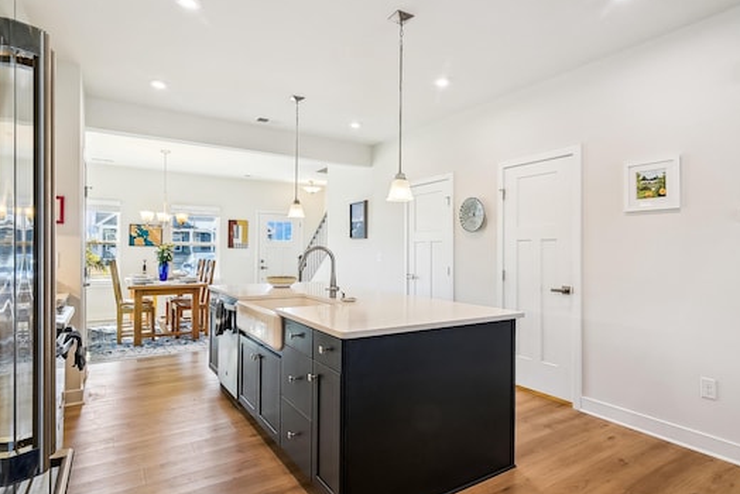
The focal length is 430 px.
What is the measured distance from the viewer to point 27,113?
1.11 meters

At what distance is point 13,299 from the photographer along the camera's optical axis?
1028mm

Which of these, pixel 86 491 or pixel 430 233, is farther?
pixel 430 233

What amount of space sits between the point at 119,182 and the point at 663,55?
320 inches

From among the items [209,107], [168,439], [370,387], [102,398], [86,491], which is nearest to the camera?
[370,387]

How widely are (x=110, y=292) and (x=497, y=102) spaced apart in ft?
23.3

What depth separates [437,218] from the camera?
4.84 m

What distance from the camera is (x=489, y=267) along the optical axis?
4132 mm

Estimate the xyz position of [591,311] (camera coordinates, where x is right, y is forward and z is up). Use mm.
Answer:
(1714, 3213, -498)

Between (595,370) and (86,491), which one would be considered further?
(595,370)

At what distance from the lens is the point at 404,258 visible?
533 cm

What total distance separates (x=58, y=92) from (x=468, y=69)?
325cm

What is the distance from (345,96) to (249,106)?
3.47 feet

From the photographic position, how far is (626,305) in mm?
2980

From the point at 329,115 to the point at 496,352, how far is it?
11.0 ft

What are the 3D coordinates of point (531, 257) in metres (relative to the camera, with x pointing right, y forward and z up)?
(1.43, 3.70, -0.09)

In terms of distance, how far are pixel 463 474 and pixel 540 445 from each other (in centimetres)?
79

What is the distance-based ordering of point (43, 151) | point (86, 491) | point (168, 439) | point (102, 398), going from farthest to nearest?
point (102, 398) > point (168, 439) > point (86, 491) > point (43, 151)

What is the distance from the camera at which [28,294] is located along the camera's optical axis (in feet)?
3.77

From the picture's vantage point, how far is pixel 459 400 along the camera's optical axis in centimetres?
217

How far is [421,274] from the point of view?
5.05 m

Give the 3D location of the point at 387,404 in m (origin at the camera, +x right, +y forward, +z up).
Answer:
(0.08, 1.95, -0.72)

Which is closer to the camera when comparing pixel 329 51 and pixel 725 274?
pixel 725 274
